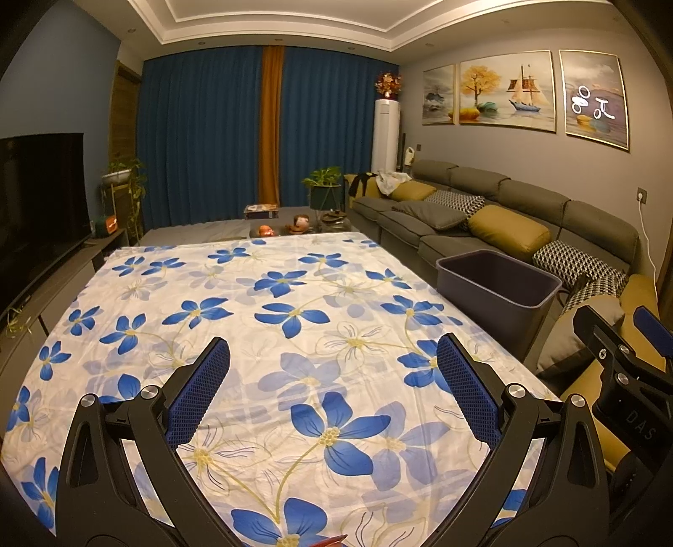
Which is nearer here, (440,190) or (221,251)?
(221,251)

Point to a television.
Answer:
[38,194]

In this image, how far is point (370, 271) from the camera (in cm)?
55.3

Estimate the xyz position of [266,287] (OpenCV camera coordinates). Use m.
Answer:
(-0.125, 0.036, 0.465)

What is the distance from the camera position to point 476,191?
1997 millimetres

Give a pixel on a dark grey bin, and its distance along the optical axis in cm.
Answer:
[496,282], 54.3 cm

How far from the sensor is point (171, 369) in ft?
0.86

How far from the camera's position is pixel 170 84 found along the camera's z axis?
2.13m

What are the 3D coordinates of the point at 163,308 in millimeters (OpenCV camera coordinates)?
(-300, 71, 377)

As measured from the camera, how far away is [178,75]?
211.1 centimetres

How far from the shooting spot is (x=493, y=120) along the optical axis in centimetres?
178.2

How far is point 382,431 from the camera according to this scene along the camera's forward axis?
0.716 ft

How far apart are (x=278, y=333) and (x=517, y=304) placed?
36.1 centimetres

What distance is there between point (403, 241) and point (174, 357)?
1.77 m

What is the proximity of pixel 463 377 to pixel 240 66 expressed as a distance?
3.67m

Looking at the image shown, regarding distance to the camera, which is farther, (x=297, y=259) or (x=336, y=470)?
(x=297, y=259)

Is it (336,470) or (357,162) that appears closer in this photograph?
(336,470)

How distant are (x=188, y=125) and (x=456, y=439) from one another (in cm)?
359.0

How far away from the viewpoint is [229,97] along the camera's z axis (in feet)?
8.22
